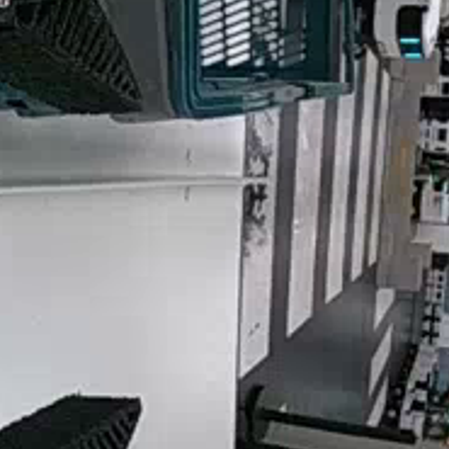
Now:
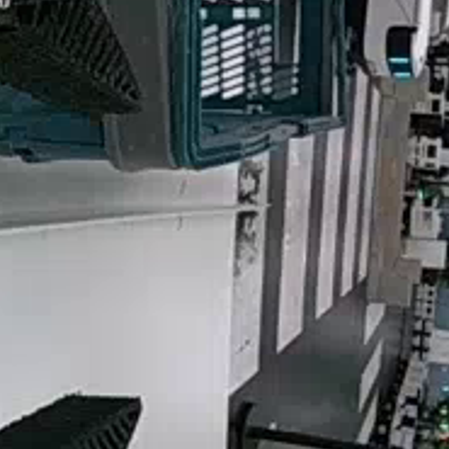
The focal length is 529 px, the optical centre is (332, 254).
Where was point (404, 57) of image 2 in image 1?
[414, 37]
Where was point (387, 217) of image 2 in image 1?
[397, 202]
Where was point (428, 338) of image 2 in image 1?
[438, 323]
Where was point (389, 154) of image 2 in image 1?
[399, 138]
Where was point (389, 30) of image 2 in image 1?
[399, 9]
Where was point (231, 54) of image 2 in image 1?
[235, 20]
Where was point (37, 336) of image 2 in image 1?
[40, 302]
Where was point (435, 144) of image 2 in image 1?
[446, 127]
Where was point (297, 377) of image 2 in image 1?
[307, 361]
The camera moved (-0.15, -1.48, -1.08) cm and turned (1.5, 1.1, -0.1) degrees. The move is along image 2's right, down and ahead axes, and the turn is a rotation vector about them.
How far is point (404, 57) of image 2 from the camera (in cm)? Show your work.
Match in image 1: (414, 37)
Lens distortion: small
Without the rotation = (414, 37) rotated by (-1.5, -1.1, 0.1) degrees = (403, 54)
Disparity in y = 54 - 57 = -3 px, too small to triangulate
Depth by eye ≈ 352.5 cm
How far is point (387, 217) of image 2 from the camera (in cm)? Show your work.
Match in image 1: (397, 202)
Lens distortion: small
Without the rotation = (397, 202) rotated by (-1.5, -1.1, 0.1) degrees = (387, 216)
Disparity in y = 216 - 217 = -1 px, too small to triangulate
Depth by eye ≈ 730.0 cm
